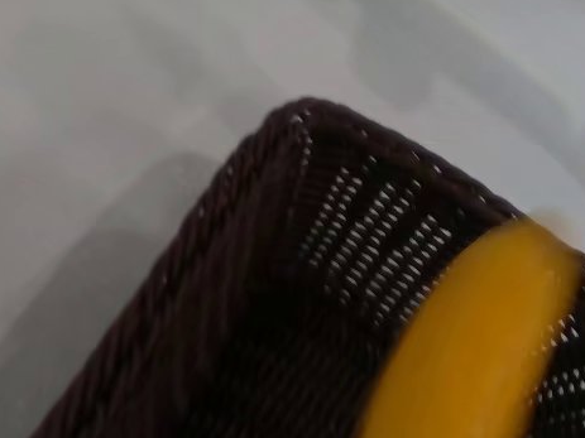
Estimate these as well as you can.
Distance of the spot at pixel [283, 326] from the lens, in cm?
Approx. 38.2 centimeters
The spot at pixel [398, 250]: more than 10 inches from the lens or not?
Yes
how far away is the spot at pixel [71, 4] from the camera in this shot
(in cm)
Approx. 45.4 centimeters
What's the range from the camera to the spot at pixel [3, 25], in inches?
Approx. 17.0 inches
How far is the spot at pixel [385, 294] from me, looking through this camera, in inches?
Approx. 15.3 inches
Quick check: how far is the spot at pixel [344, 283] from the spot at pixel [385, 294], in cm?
Approx. 2.2 centimeters
